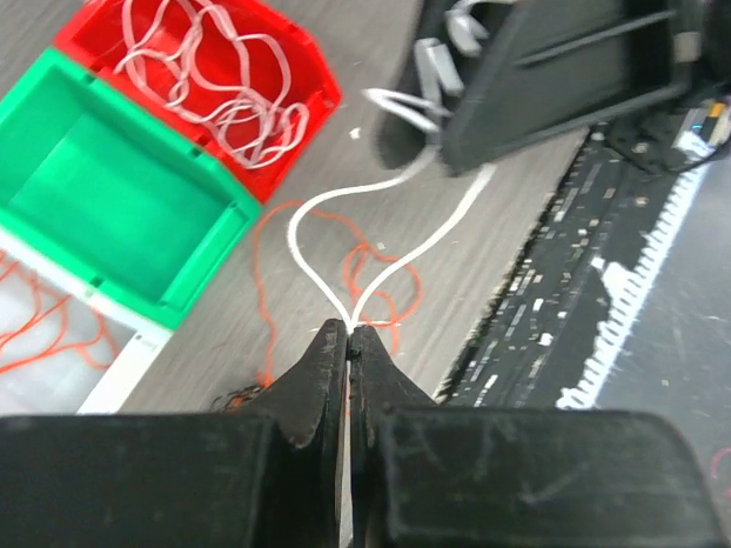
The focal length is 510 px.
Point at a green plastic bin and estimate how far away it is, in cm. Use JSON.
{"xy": [72, 168], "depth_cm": 41.6}
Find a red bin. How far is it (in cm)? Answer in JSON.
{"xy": [92, 39], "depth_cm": 36.8}
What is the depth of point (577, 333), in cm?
48.9
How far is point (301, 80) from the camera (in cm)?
41.9
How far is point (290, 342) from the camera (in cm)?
43.9
